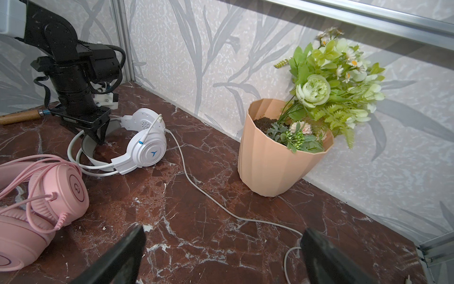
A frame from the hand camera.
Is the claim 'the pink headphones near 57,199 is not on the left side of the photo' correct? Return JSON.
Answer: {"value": "no"}
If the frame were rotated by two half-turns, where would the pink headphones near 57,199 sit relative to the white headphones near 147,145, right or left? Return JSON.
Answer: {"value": "left"}
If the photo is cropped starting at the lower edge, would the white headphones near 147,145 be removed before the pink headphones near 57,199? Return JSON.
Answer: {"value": "no"}
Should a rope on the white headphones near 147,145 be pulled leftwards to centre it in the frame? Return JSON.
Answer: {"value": "no"}
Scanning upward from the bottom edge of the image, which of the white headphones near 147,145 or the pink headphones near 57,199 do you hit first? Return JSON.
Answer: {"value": "the pink headphones"}
